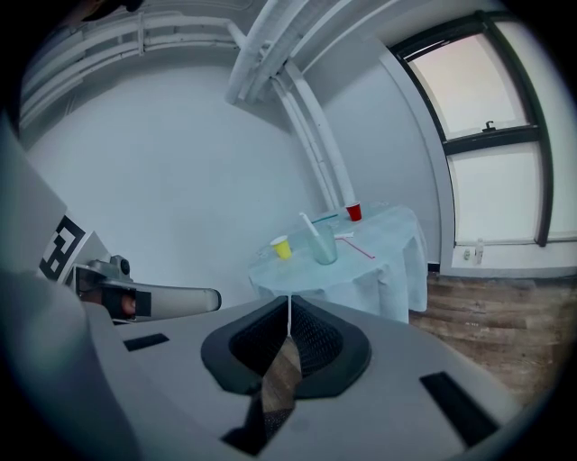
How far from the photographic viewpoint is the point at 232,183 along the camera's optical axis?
36.66 inches

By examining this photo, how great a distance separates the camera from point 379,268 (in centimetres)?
27.3

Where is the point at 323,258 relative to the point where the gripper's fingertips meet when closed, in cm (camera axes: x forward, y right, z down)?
(26.6, 10.2, 3.0)

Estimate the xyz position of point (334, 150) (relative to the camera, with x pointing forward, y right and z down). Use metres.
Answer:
(0.822, 0.307, -0.531)

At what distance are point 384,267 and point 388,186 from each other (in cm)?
83.1

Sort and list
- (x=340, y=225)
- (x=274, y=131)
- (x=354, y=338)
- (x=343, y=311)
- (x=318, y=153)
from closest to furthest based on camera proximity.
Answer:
(x=354, y=338)
(x=343, y=311)
(x=340, y=225)
(x=318, y=153)
(x=274, y=131)

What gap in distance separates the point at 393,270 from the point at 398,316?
0.162 metres

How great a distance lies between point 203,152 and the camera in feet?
2.641

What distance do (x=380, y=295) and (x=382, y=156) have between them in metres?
0.907

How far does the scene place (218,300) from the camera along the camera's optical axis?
4.59 inches

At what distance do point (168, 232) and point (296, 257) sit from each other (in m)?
0.800

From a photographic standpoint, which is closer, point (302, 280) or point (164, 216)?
point (302, 280)

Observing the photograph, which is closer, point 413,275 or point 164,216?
point 413,275

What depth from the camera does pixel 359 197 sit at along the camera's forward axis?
1.025m

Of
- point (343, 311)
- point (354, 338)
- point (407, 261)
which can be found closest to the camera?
point (354, 338)

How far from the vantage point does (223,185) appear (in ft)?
2.926

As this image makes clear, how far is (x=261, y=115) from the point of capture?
1074 millimetres

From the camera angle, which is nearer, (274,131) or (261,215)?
(261,215)

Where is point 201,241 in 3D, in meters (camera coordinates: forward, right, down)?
(0.800, -0.574, 0.082)

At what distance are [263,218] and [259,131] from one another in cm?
79.1

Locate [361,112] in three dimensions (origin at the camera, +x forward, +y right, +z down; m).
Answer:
(0.701, 0.493, -0.808)

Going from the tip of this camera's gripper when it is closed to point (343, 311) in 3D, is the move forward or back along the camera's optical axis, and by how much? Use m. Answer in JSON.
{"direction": "back", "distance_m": 0.034}

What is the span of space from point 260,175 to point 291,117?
0.536 metres

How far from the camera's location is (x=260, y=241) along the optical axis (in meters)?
1.039

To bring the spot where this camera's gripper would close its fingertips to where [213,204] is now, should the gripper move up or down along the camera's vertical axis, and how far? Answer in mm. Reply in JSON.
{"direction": "up", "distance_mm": 220}

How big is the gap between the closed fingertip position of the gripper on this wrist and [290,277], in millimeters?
294

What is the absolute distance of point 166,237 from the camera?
67.2 cm
